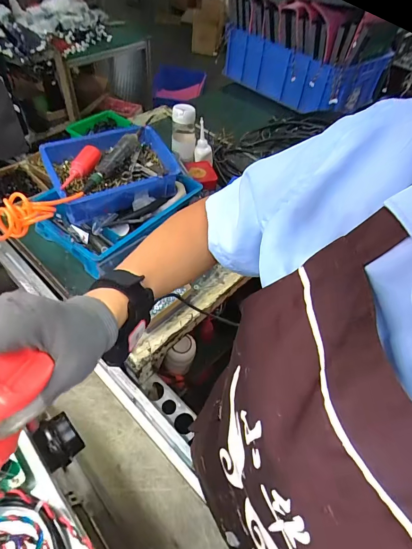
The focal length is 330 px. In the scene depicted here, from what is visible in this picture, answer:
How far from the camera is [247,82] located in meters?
1.381

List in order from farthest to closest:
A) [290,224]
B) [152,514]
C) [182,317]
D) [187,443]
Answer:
[182,317] > [187,443] > [152,514] > [290,224]

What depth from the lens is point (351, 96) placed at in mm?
1281

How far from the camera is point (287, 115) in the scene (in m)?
1.228

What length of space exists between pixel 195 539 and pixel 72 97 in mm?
2188

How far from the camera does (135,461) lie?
0.569 metres

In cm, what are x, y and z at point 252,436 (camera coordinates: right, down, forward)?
(3.4, 11.9, 24.6)

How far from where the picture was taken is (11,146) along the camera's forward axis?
1060mm

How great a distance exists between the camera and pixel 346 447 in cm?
17.8

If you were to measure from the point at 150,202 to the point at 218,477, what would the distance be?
25.69 inches

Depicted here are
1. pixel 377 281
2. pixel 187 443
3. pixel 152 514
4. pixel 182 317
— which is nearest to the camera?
pixel 377 281

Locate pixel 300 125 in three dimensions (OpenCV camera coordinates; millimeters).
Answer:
(341, -540, 1210)

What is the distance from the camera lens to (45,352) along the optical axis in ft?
0.777

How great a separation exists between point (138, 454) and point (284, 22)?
134.0 cm

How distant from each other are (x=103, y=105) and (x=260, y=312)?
2.308 meters

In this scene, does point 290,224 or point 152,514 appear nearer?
point 290,224

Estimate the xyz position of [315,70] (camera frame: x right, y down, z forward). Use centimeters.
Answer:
(38.9, -72.7, 118.8)

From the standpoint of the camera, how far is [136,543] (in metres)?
0.507

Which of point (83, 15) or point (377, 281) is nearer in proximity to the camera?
point (377, 281)

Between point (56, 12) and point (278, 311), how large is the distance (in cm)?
245.6

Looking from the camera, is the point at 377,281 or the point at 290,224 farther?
the point at 290,224

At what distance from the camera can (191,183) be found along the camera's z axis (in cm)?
90.9

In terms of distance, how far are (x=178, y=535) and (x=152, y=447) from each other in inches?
5.23
